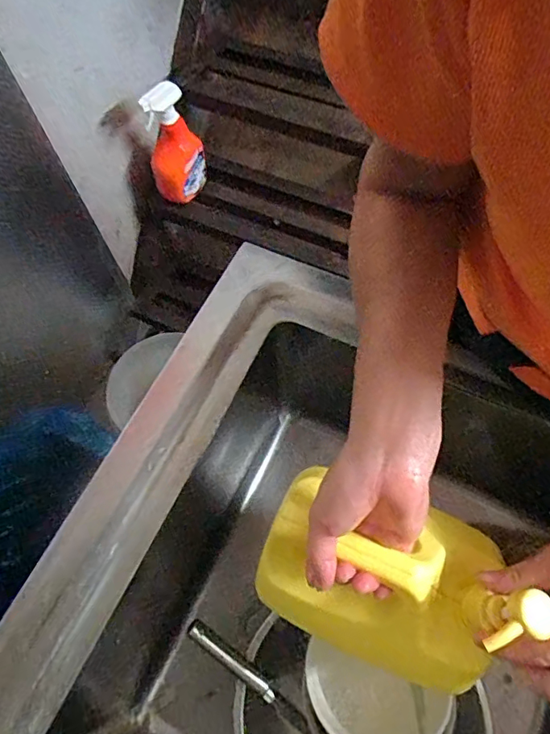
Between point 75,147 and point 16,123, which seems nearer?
point 16,123

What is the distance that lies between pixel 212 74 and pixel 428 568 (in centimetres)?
106.6

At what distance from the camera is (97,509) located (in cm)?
46.8

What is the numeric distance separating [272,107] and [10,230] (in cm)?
66.2

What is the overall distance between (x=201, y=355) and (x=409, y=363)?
251mm

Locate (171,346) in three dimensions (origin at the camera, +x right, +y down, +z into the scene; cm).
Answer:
(-24.2, -4.9, 118.5)

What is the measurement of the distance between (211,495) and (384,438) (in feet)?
1.472

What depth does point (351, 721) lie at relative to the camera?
1.780 feet

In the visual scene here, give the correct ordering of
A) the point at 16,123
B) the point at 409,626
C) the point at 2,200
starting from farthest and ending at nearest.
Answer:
the point at 2,200
the point at 16,123
the point at 409,626

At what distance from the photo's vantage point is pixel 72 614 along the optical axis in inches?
16.82

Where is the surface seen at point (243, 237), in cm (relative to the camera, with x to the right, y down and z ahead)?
(-8.0, -33.1, 127.9)

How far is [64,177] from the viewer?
107.8cm

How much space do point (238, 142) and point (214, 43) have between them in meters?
0.216

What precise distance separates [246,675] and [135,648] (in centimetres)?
16.3

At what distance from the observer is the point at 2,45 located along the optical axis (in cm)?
84.0

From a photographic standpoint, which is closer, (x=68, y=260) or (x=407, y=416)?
(x=407, y=416)

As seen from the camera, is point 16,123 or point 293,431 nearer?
point 293,431

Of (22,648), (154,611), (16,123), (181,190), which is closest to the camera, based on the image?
(22,648)

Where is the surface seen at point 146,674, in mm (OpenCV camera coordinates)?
(-159, 383, 635)

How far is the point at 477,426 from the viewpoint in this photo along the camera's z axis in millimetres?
627

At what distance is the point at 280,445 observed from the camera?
0.764m

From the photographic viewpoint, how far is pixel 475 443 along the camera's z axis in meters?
0.634

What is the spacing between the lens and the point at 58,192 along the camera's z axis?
110.7 centimetres
